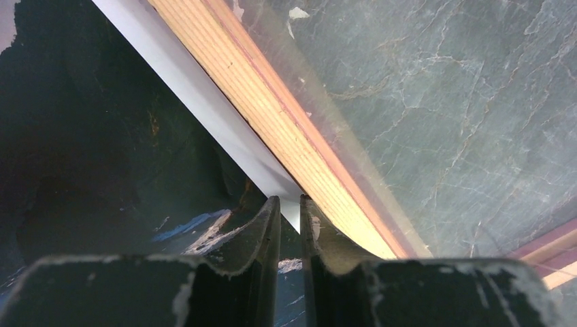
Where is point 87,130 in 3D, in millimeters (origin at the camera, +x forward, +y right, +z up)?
(125, -88, 15)

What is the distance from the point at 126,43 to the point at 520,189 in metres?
0.215

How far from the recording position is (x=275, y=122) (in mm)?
131

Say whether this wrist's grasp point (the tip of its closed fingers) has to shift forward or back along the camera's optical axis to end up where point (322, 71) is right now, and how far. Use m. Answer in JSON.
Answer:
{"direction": "back", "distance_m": 0.021}

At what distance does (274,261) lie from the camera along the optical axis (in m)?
0.104

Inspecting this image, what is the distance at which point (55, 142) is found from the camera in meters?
0.125

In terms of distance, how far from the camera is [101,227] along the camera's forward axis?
0.475 ft

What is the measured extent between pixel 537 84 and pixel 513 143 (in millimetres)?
31

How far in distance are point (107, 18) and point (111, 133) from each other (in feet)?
0.150

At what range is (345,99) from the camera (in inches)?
5.32

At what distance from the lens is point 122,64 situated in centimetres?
11.6

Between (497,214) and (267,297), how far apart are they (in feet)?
0.537

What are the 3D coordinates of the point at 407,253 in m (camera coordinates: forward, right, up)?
(0.182, 0.071, -0.055)

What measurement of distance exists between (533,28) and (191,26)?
0.485 feet

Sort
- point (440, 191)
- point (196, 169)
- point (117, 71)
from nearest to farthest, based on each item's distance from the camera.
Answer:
1. point (117, 71)
2. point (196, 169)
3. point (440, 191)

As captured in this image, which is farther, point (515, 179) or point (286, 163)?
point (515, 179)

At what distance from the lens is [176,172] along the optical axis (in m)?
0.138

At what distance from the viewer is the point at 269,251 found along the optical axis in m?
0.086

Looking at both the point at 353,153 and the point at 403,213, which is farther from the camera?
the point at 403,213

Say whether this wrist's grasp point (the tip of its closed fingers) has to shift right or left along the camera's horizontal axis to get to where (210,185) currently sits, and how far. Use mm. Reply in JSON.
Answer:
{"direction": "left", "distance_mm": 38}

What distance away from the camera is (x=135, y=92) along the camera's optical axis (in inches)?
4.80

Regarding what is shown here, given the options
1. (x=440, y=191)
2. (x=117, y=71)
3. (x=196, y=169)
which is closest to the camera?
(x=117, y=71)

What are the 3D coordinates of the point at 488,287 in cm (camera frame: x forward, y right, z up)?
(3.1, 2.1, -1.3)

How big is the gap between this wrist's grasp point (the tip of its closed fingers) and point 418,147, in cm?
7.2

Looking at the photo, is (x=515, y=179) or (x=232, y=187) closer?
(x=232, y=187)

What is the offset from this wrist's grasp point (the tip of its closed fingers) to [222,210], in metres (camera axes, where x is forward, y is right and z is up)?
(0.001, -0.034, -0.005)

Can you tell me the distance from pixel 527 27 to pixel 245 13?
125mm
